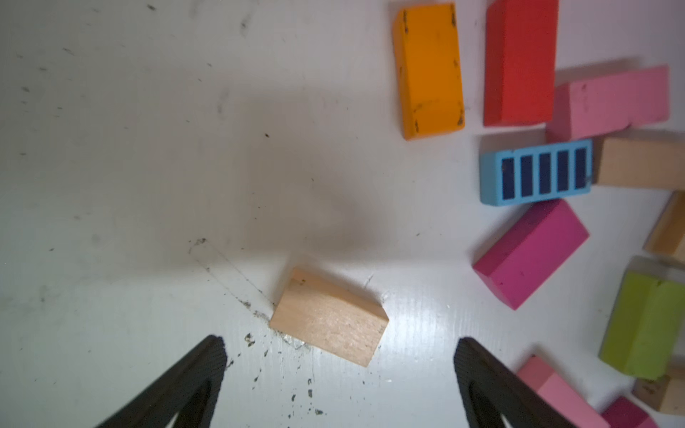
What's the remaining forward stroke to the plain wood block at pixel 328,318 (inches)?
approx. 1.1 in

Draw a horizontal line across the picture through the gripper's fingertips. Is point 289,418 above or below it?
below

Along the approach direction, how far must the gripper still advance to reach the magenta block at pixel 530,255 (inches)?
approx. 1.9 in

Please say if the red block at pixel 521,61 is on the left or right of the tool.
right

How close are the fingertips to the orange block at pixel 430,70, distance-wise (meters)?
approx. 0.127 m

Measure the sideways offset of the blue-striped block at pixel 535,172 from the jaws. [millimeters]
right: 106 mm

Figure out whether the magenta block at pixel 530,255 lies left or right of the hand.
right

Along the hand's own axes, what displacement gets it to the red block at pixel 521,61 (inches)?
right: 3.6 in / up: 3.9 in / forward: 3.1 in

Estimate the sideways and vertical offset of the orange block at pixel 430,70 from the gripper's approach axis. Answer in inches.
right: 1.7 in / up: 3.7 in

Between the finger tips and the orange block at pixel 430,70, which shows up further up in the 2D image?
the orange block at pixel 430,70

